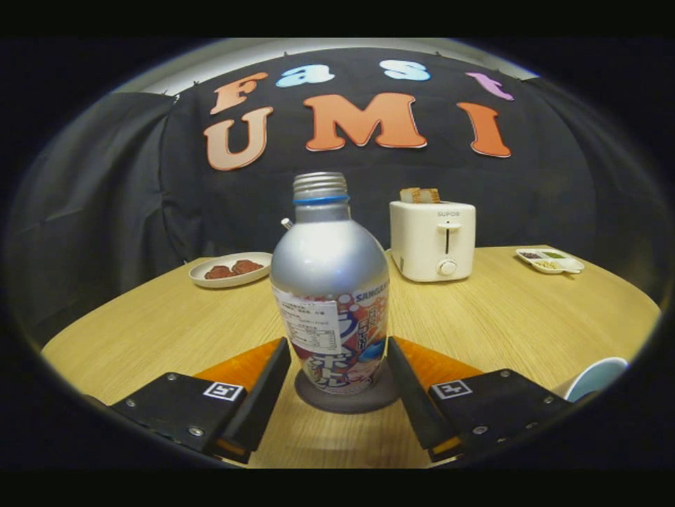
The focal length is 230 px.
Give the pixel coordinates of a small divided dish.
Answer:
(549, 260)

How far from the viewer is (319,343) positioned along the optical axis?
112 millimetres

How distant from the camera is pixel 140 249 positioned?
649 mm

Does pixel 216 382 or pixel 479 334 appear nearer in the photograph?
pixel 216 382

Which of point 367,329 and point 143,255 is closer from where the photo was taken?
point 367,329

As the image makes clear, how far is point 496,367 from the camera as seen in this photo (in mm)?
149

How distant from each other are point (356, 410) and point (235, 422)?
108 mm

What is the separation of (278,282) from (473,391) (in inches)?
4.11

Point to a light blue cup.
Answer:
(596, 377)

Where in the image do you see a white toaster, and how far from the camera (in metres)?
(433,241), 0.327 metres

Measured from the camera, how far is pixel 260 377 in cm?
8.8

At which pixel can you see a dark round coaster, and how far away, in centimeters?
[306,396], 14.2 centimeters

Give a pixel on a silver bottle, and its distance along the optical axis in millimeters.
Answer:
(329, 282), 99 millimeters

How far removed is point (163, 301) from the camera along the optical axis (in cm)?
36.1

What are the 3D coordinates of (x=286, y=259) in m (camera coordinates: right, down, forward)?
(-0.024, 0.003, 0.107)

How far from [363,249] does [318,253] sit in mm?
22

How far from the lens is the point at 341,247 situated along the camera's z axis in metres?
0.104

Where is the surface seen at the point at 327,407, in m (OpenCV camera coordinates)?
(-0.006, 0.127, 0.131)

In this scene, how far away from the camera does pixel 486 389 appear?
0.060 m

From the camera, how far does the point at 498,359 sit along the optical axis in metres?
0.159

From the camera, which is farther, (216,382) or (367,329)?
(367,329)

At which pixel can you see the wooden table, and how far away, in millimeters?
[508, 317], 221 millimeters

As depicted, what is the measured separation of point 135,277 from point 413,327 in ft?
3.187
